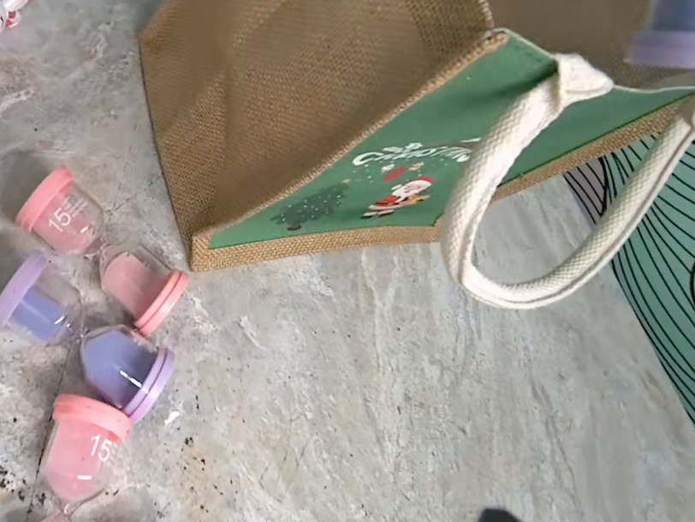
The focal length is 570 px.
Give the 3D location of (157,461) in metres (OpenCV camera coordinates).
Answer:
(-0.112, 0.110, 0.329)

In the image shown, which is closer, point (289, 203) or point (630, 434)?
point (289, 203)

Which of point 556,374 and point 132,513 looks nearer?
point 132,513

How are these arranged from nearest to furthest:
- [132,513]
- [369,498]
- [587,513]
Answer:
[132,513] → [369,498] → [587,513]

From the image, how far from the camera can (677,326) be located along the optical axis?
0.762 metres

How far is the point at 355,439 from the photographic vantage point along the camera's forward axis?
0.425m

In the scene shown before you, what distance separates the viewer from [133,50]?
1.342 ft

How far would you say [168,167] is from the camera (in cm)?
38.4

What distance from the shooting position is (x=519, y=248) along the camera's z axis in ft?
2.064

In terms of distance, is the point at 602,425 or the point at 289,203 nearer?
the point at 289,203

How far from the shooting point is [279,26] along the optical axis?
0.296 meters

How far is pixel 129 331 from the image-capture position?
0.310 metres

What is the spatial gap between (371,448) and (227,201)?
194mm

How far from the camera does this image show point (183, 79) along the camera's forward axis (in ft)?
1.195

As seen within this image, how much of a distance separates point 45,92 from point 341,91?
0.707 ft

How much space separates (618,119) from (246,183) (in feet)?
0.705

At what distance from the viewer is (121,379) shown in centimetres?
30.1

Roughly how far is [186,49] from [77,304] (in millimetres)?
174

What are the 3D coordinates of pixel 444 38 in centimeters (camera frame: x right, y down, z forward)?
(3.5, -8.2, 23.8)

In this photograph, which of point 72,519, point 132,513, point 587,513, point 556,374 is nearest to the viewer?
point 72,519

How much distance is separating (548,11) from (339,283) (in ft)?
0.783

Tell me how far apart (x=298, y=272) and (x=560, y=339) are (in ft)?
0.935

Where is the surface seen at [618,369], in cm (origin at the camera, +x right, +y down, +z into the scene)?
(24.0, 9.1, 65.5)
